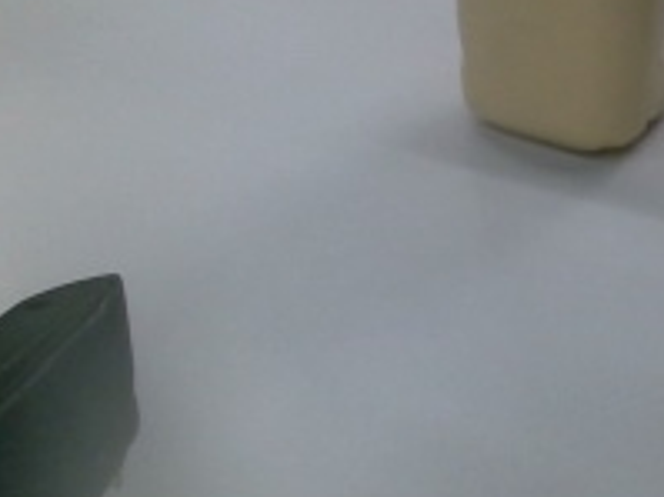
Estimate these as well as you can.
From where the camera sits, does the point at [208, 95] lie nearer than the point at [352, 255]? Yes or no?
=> no
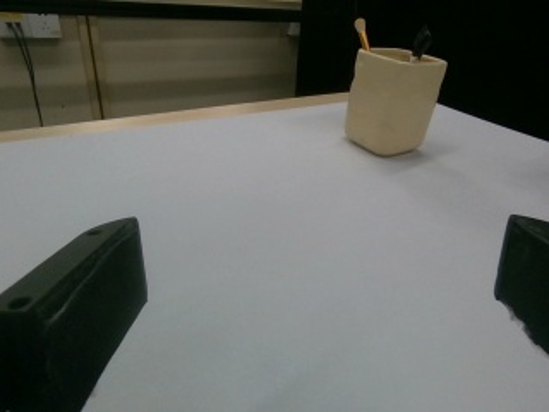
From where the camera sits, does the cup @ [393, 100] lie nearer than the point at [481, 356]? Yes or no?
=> no
